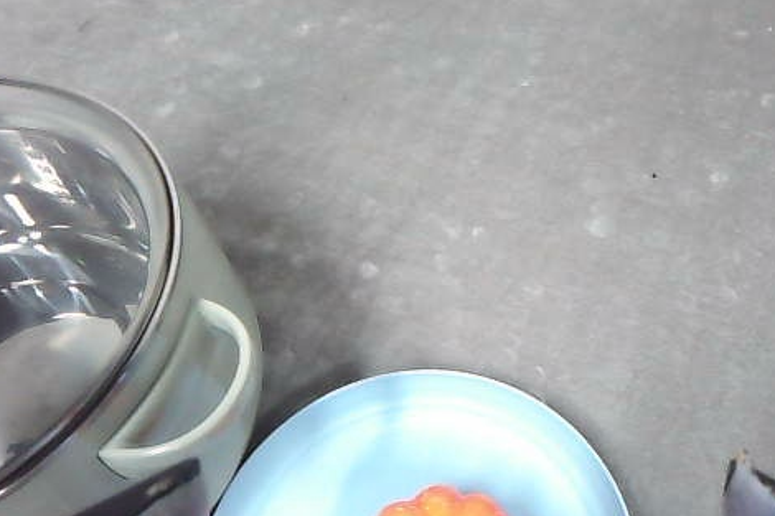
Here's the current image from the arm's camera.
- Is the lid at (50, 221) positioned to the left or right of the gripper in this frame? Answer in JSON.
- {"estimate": "left"}
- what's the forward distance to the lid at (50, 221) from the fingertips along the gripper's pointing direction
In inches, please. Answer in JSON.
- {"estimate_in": 10.8}
